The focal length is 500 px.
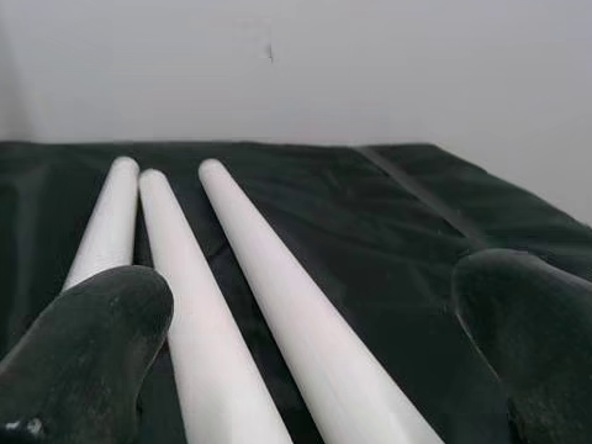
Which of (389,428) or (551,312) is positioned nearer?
(551,312)

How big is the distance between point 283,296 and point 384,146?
46.1 cm

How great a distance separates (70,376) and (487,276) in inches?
2.81

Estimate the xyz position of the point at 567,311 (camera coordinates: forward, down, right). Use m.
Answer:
(0.074, 0.013, 0.040)

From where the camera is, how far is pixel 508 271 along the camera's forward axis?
0.291 feet

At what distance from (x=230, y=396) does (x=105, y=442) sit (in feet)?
0.40

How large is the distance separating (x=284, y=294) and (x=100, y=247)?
0.355 ft

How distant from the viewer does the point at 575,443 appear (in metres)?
0.07

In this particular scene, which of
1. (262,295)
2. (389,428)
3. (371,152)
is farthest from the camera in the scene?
(371,152)

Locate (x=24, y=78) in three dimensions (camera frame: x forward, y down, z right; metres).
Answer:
(0.540, -0.159, -0.301)

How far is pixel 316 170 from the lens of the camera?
23.20 inches

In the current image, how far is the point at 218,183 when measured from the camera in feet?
1.35

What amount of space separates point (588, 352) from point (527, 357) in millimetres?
13

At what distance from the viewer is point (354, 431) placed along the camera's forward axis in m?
0.18

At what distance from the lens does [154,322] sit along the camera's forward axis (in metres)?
0.09

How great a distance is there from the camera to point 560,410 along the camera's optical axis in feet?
0.24

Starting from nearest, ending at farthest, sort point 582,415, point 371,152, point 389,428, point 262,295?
point 582,415 → point 389,428 → point 262,295 → point 371,152

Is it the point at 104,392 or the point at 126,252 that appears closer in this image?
the point at 104,392

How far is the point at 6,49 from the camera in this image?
0.52 meters

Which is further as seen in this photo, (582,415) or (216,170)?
(216,170)

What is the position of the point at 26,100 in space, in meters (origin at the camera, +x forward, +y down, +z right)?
(0.549, -0.137, -0.303)

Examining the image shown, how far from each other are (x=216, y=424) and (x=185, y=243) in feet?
0.48

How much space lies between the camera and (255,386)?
0.641 ft
